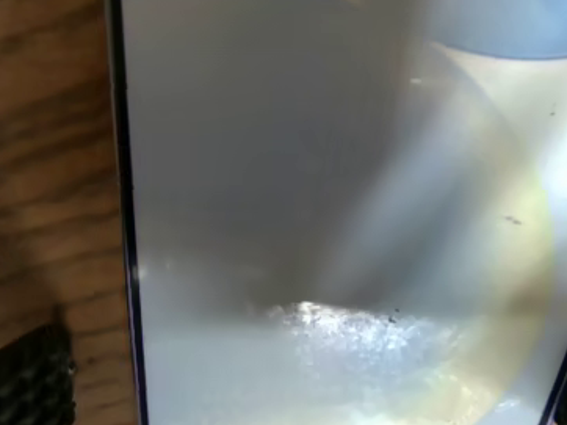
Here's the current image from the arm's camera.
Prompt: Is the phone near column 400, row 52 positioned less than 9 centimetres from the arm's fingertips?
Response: Yep.

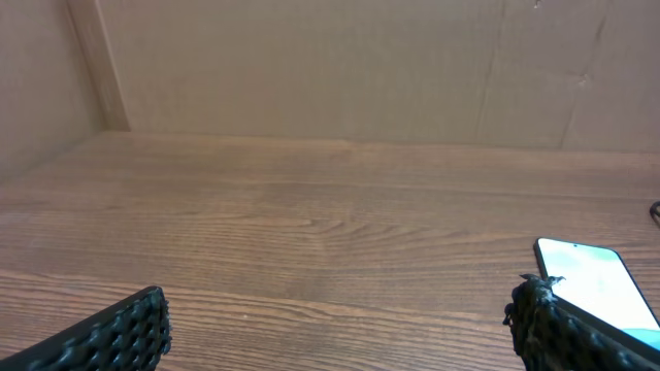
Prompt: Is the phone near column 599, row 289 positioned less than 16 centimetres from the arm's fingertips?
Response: Nope.

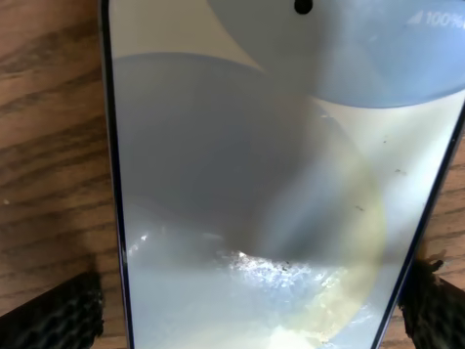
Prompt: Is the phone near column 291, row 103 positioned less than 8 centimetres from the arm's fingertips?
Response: Yep.

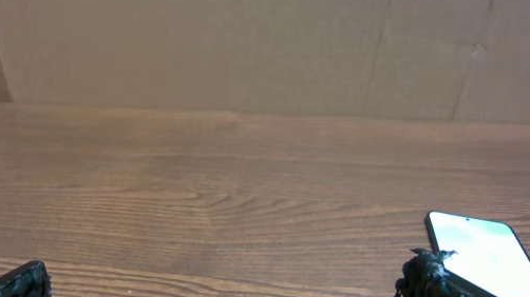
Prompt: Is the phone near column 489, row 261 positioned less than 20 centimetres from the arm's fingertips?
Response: Nope.

